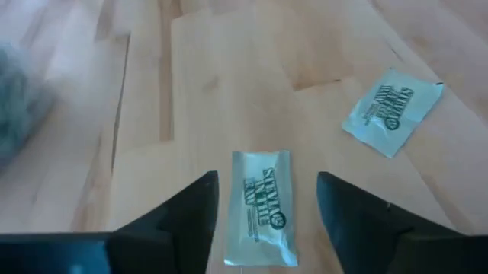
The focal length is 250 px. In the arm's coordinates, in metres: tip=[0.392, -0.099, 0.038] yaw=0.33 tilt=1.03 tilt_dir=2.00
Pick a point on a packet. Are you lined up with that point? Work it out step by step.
Packet: at (260, 227)
Going straight down, the gripper lands at: (273, 204)
Gap right in the image ≈ -0.007 m
Gap up in the image ≈ -0.011 m
Image right, in the arm's axes = (cos(yaw), sin(yaw)) = (cos(0.33), sin(0.33)) = (0.946, 0.324)
Image up, in the arm's axes = (-sin(yaw), cos(yaw)) = (-0.324, 0.946)
Move = gap right * image right + gap up * image up = -0.007 * (0.946, 0.324) + (-0.011) * (-0.324, 0.946) = (-0.003, -0.013) m
Goal = tip + move = (0.392, -0.099) + (-0.003, -0.013) = (0.389, -0.112) m
Distance to move = sqrt((-0.003)^2 + (-0.013)^2) = 0.013 m
Lined up (within 0.02 m)? 0.013 < 0.02, so yes
